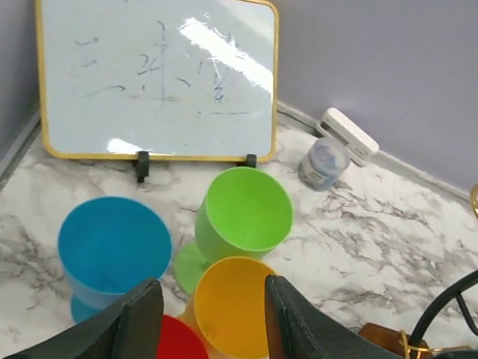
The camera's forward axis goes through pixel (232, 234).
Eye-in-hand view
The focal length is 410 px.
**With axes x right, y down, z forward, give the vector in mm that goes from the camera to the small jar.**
(132, -103, 570)

